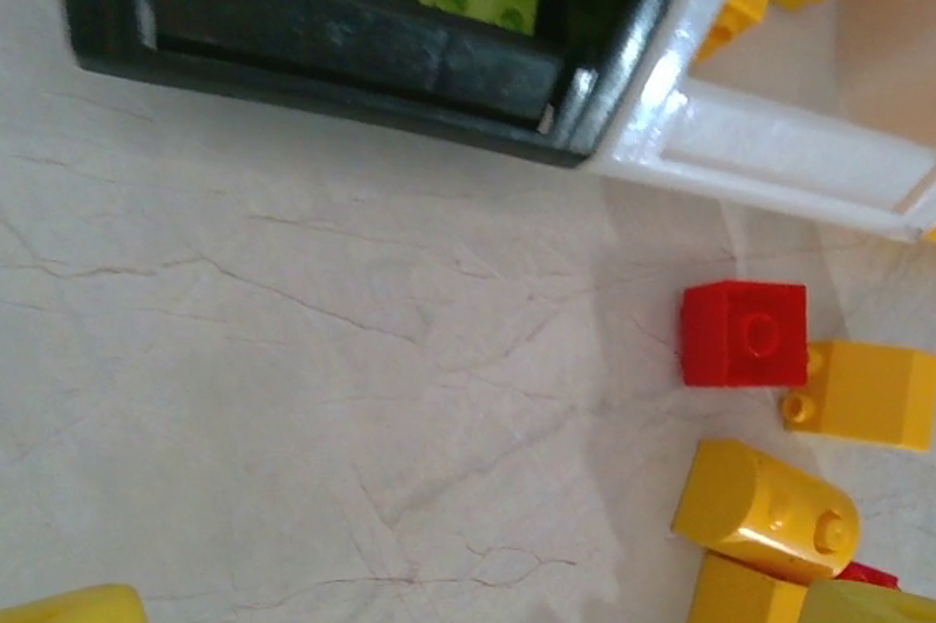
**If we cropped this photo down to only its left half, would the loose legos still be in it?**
no

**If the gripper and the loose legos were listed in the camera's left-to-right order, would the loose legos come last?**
yes

